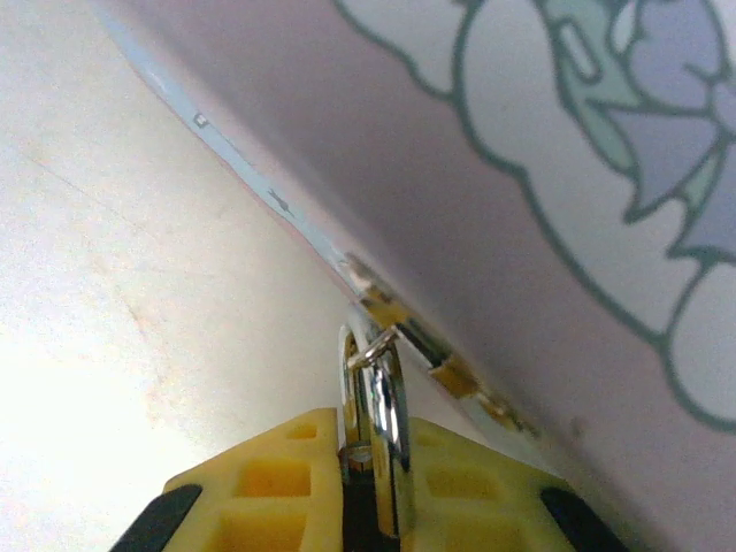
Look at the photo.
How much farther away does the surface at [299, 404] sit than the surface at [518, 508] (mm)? Roughly 56 mm
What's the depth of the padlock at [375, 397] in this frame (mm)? Roughly 69 mm
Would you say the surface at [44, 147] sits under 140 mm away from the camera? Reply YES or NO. YES
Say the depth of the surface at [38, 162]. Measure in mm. Roughly 108 mm
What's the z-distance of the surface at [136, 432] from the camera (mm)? Roughly 111 mm
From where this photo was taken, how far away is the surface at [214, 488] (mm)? Roughly 64 mm
